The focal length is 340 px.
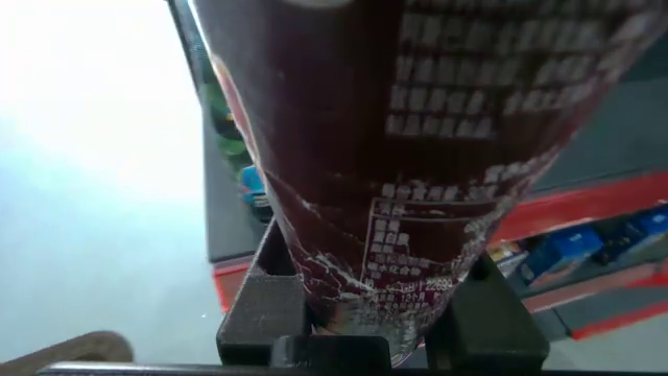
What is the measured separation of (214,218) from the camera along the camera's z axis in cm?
30.0

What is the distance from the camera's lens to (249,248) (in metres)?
0.281

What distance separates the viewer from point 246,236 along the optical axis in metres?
0.286
